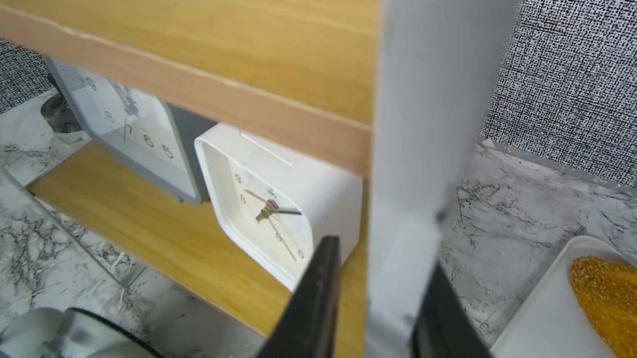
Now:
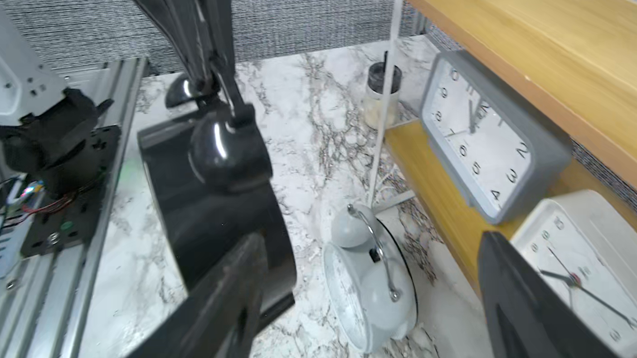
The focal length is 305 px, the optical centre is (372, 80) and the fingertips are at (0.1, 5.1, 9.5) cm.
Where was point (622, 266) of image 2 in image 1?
[273, 159]
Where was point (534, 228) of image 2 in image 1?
[223, 178]
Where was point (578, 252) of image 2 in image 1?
[254, 175]
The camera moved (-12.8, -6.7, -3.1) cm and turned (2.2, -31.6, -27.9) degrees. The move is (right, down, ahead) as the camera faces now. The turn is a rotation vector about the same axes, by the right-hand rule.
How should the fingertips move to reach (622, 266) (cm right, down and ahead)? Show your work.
Match in image 1: (273, 159)
Lens distortion: small
Corrected for the turn = (273, 159) rotated by (-2.2, 31.6, 27.9) degrees = (412, 154)
Disparity in x = 412 - 622 = -210 px
Pixels from centre = 412 - 372 = 40 px
Depth = (focal length * move right - pixels from centre * move ahead) / disparity = (305 * (-12.8) - 40 * (-3.1)) / (-210) = (-3904 - (-124)) / (-210) = -3780 / (-210) = 18.0 cm
Right of the camera ≈ 14.8 cm
Down from the camera ≈ 10.3 cm
Offset = (right, down, depth) - fingertips = (14.8, 10.3, 18.0) - (0.1, 5.1, 9.5) = (14.7, 5.2, 8.5) cm
Between the fingers? no
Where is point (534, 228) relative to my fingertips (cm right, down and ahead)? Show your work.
Match in image 1: (223, 178)
Lens distortion: small
Corrected for the turn = (223, 178) rotated by (-2.2, 31.6, 27.9) degrees = (368, 143)
Disparity in x = 368 - 534 = -166 px
Pixels from centre = 368 - 372 = -4 px
Depth = (focal length * move right - pixels from centre * move ahead) / disparity = (305 * (-12.8) - (-4) * (-3.1)) / (-166) = (-3904 - 12.4) / (-166) = -3916.4 / (-166) = 23.6 cm
Right of the camera ≈ 12.6 cm
Down from the camera ≈ 10.7 cm
Offset = (right, down, depth) - fingertips = (12.6, 10.7, 23.6) - (0.1, 5.1, 9.5) = (12.5, 5.6, 14.1) cm
Between the fingers? no
